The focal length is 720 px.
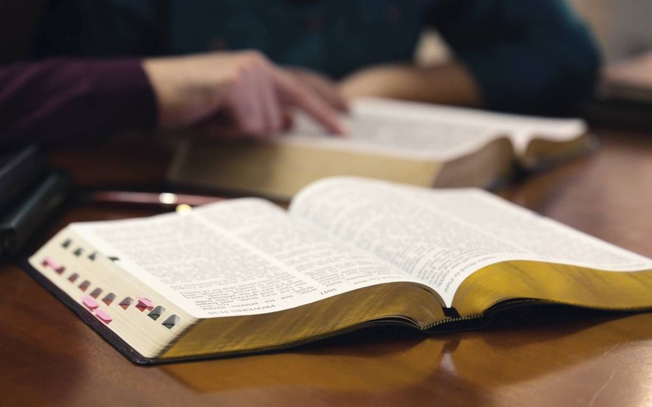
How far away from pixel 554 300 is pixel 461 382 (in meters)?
0.10

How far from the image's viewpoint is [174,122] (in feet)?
2.99

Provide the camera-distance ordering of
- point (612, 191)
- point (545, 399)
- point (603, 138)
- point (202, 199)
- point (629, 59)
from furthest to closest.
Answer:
point (629, 59) > point (603, 138) > point (612, 191) > point (202, 199) > point (545, 399)

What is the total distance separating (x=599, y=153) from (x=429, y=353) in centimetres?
75

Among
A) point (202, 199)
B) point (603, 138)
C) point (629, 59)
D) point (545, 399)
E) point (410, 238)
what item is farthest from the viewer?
point (629, 59)

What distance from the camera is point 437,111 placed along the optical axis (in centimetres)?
112

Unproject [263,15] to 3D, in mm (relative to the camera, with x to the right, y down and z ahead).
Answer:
(-118, -356, 1361)

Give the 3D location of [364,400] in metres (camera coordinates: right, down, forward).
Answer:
(0.02, 0.11, 0.40)

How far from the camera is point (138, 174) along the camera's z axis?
90 cm

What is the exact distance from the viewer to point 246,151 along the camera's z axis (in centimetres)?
88

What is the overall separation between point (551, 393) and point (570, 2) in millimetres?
1815

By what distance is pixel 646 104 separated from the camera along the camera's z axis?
4.22 feet

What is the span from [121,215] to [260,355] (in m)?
0.34

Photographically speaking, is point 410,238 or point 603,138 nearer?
point 410,238

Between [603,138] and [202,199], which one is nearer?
[202,199]

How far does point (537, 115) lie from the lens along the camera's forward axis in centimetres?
143

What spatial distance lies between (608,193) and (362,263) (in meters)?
0.49

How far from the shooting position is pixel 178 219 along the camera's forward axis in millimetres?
620

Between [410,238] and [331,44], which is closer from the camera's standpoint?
[410,238]

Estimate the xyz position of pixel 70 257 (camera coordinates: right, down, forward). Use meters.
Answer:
(-0.19, 0.04, 0.55)

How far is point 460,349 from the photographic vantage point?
0.47 m

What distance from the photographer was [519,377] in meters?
0.43

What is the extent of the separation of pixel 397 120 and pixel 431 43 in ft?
6.02
